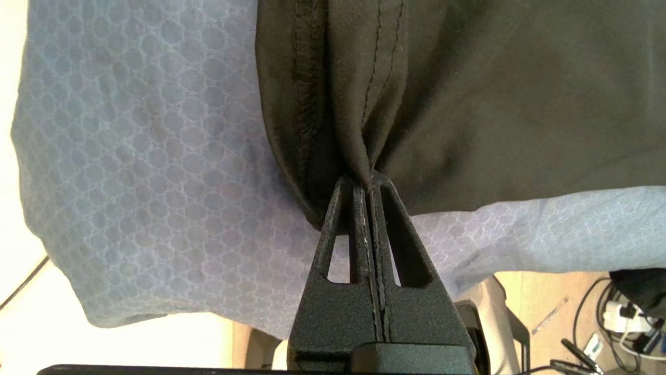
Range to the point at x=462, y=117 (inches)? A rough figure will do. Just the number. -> 5
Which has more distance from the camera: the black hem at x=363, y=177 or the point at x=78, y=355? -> point at x=78, y=355
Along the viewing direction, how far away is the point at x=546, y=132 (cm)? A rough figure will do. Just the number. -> 15
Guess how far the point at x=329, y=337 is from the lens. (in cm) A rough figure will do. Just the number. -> 7
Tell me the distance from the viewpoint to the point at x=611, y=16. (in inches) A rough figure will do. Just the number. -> 5
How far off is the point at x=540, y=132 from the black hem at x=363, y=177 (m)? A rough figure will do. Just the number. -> 0.09
